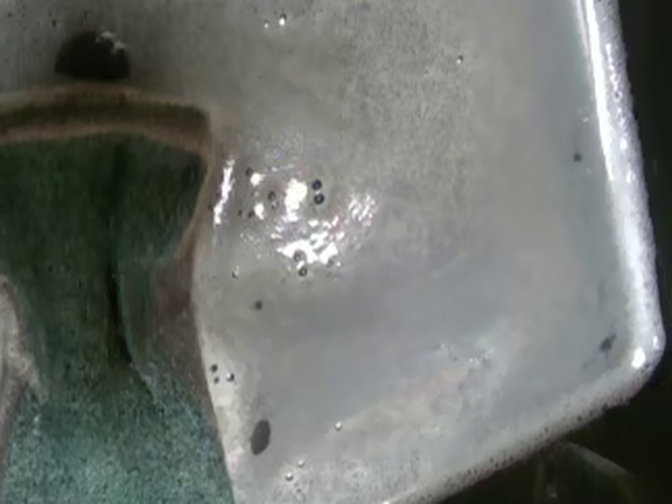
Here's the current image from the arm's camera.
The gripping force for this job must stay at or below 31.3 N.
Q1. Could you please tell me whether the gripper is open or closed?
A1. Can't tell from this view

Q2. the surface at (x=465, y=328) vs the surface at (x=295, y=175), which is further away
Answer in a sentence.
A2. Of the surface at (x=465, y=328) and the surface at (x=295, y=175), the one sitting further away is the surface at (x=465, y=328).

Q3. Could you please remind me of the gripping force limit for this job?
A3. The gripping force limit is 31.3 N.

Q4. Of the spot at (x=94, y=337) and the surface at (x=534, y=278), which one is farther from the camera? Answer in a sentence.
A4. Seen from the camera, of the surface at (x=534, y=278) and the spot at (x=94, y=337) the further one is the surface at (x=534, y=278).

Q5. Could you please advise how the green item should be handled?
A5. Please grip it gently and lift it slowly, as its material is unclear from this view.

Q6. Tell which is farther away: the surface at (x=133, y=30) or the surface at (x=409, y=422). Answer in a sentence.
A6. Comparing how far the surface at (x=133, y=30) and the surface at (x=409, y=422) are from the camera, the farther is the surface at (x=409, y=422).

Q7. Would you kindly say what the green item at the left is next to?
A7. A pale, glossy surface

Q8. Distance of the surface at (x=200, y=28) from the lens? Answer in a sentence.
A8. The range from the camera to the surface at (x=200, y=28) is 5.2 inches.

